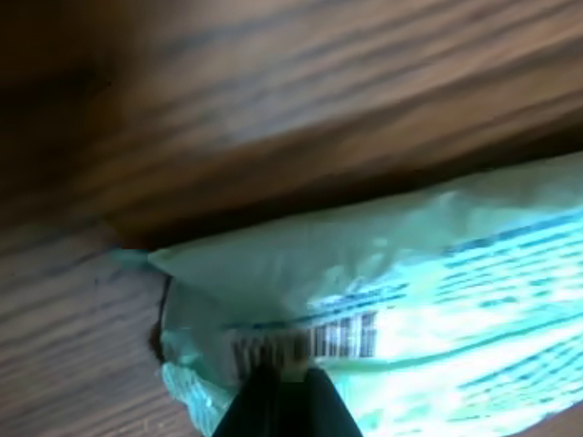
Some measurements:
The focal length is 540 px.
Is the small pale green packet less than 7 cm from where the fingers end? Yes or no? yes
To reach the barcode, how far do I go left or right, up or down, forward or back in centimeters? right: 0.1, up: 1.0 and forward: 0.0
